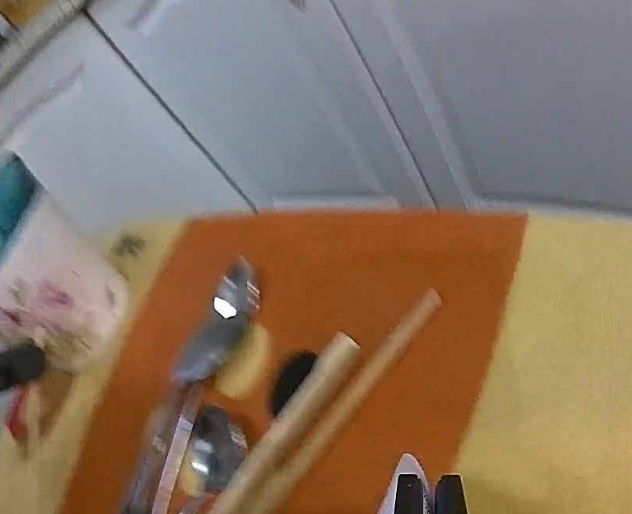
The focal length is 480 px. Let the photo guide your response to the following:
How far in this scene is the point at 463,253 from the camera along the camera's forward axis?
0.22 meters

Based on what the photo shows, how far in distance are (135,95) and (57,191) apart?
232 mm

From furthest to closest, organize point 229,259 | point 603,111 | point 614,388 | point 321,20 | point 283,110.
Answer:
point 283,110
point 321,20
point 603,111
point 229,259
point 614,388

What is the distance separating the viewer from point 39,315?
0.981 ft

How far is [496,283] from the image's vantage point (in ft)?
0.65

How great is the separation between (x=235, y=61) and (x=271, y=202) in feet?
1.32

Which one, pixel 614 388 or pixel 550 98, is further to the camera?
pixel 550 98

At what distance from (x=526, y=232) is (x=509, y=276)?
0.03 meters

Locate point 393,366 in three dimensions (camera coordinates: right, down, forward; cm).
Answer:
(3.3, 4.6, 20.0)

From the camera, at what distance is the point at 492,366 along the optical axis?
0.18m

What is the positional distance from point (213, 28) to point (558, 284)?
0.67 meters

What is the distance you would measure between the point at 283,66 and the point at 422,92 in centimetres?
21.2

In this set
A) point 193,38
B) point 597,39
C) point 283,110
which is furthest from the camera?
point 283,110

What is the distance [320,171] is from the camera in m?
0.89

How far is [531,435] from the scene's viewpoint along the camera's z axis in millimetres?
151

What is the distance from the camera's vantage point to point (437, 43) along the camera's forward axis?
540 mm

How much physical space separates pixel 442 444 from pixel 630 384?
7.5 centimetres

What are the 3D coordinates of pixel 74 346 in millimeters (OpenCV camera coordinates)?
(-185, 56, 329)

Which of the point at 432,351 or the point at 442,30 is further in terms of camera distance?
the point at 442,30

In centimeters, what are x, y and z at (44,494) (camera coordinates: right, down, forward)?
(-21.7, 15.9, 29.3)

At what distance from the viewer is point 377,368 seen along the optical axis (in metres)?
0.20

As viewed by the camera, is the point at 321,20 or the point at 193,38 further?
the point at 193,38

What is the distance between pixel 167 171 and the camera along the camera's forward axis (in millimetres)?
929
